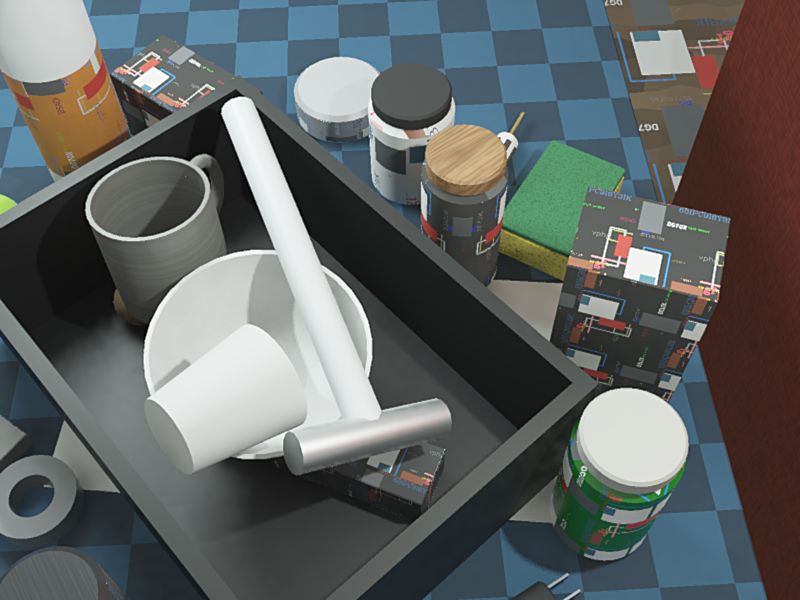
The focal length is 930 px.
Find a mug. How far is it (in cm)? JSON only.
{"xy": [153, 211], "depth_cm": 71.7}
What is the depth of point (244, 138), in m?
0.669
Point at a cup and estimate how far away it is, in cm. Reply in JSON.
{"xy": [227, 401], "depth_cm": 54.7}
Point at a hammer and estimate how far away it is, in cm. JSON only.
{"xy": [324, 326], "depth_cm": 60.8}
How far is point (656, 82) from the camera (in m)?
1.808
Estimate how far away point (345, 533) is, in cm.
65.3
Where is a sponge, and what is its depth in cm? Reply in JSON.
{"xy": [553, 206], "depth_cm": 77.1}
